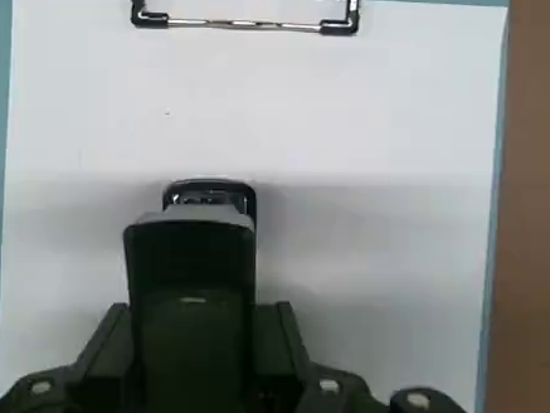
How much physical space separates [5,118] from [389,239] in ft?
0.573

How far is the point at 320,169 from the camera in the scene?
21.0cm

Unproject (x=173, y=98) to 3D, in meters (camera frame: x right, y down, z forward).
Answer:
(-0.044, -0.046, 0.203)

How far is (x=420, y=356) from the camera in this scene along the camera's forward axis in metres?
0.220

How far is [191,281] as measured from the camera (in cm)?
11.9

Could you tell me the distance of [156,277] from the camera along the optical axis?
0.388 feet

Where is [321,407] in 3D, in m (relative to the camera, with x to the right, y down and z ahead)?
(0.009, 0.039, 0.098)

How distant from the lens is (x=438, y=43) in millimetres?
207

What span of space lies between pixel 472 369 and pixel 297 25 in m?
0.166

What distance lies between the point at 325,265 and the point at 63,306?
0.116 meters

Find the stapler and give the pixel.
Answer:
(191, 296)

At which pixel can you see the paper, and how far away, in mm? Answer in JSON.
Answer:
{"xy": [77, 117], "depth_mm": 202}

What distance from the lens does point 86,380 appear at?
0.108 metres

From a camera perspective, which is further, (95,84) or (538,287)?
(538,287)

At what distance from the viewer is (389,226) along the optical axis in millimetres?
214

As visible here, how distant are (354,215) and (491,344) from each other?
0.082 metres

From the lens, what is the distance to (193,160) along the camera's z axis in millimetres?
206
